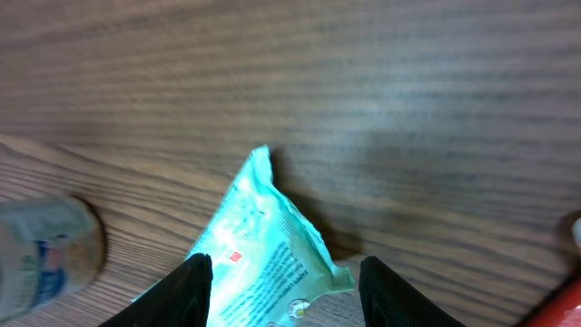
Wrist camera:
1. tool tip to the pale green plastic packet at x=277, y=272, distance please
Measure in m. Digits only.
0.037
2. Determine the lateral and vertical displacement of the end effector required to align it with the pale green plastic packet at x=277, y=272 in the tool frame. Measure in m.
left by 0.005 / down by 0.026
